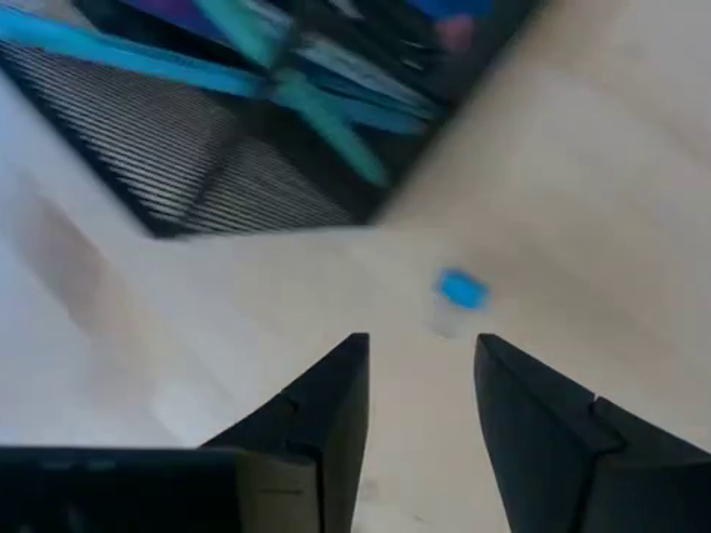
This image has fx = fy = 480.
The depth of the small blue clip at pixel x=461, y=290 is 16.4 centimetres.
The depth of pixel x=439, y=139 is 16.6 centimetres.
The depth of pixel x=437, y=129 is 16.2 centimetres.
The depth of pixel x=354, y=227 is 18.4 centimetres.
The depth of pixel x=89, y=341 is 27.1 centimetres.
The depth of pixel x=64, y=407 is 29.0 centimetres.
